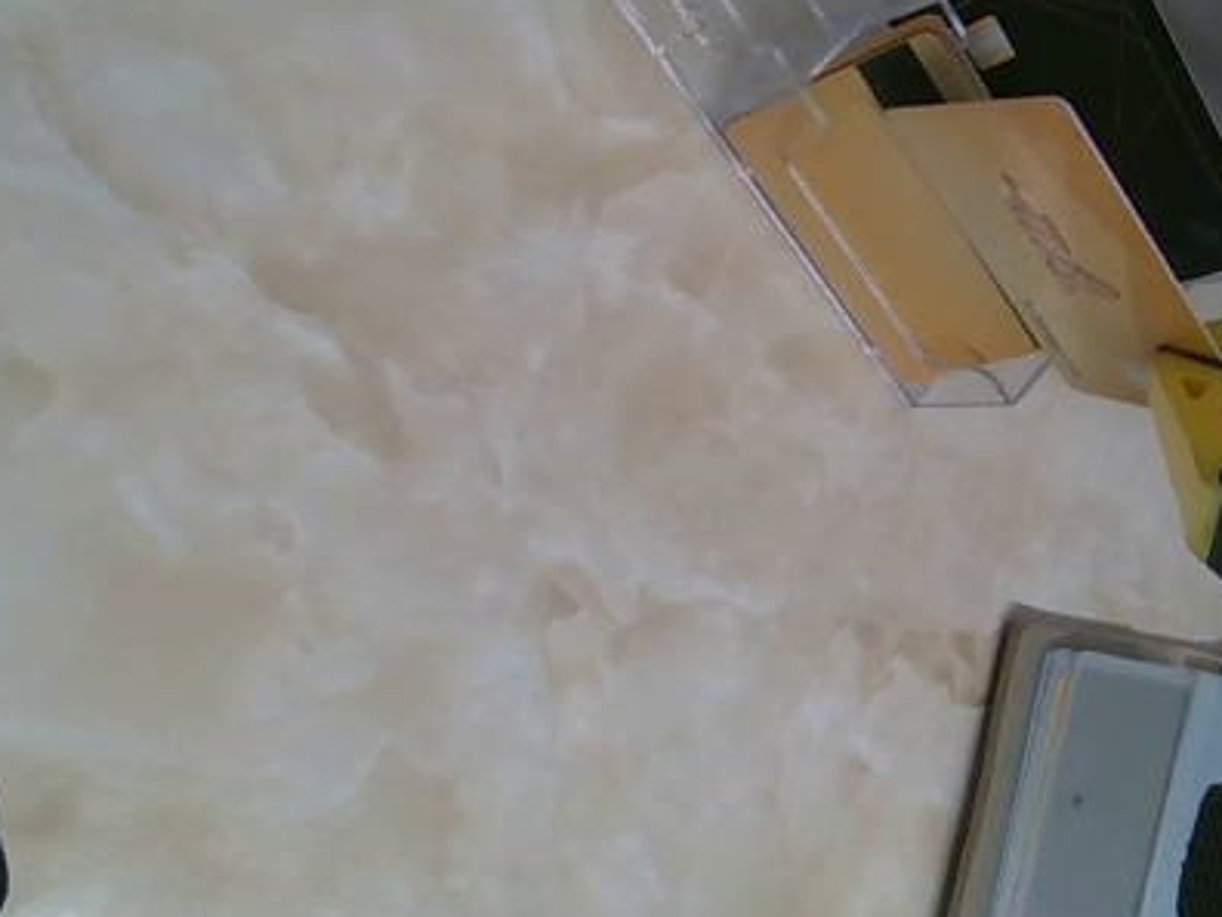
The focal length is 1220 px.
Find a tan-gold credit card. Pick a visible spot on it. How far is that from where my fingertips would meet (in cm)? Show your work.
Where the fingertips would meet: pixel (591, 836), depth ≈ 9.4 cm
Tan-gold credit card: pixel (1016, 168), depth ≈ 24.0 cm
Ahead = object depth - fingertip depth = 24.0 - 9.4 = 14.6 cm
Right of the fingertips ≈ 8.5 cm
Down from the fingertips ≈ -7.9 cm
Straight-line distance = √(ahead² + right² + down²) = √(14.6² + 8.5² + (-7.9)²) = 18.6 cm
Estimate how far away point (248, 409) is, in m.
0.239
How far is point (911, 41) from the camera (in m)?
0.249
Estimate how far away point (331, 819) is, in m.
0.254
